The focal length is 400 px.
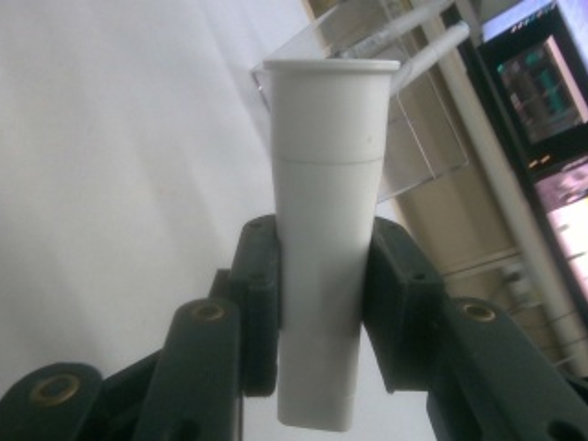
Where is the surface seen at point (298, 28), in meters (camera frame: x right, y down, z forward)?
(0.005, -0.202, 0.419)

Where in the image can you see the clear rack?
(408, 129)

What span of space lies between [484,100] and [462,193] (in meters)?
0.35

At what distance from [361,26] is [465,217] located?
1430 mm

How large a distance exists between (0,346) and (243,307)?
0.08m

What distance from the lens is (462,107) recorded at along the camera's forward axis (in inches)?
55.08

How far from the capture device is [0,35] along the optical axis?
143 millimetres

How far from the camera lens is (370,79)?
7.4cm

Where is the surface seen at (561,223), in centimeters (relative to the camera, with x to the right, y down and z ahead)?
(92.1, 0.9, 139.1)

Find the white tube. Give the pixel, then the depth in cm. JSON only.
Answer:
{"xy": [327, 212], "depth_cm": 8.1}

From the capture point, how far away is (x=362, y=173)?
8.0 centimetres

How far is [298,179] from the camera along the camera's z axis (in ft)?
0.26

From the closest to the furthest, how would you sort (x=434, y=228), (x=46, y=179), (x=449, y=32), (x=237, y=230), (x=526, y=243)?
(x=46, y=179) → (x=237, y=230) → (x=449, y=32) → (x=526, y=243) → (x=434, y=228)

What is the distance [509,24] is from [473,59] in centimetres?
21.7

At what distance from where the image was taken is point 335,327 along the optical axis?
89 millimetres

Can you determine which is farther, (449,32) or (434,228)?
(434,228)

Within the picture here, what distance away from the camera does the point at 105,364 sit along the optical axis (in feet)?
0.43

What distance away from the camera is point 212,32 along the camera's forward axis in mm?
270

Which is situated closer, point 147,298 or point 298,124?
point 298,124
